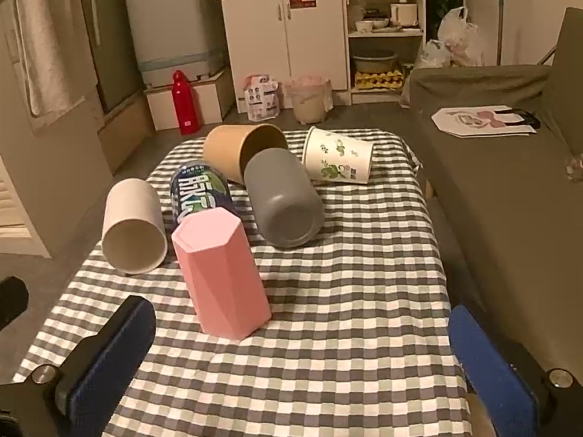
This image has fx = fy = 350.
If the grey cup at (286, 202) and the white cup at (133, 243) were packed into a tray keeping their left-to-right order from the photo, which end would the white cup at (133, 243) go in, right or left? left
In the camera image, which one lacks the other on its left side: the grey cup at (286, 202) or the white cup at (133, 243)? the white cup
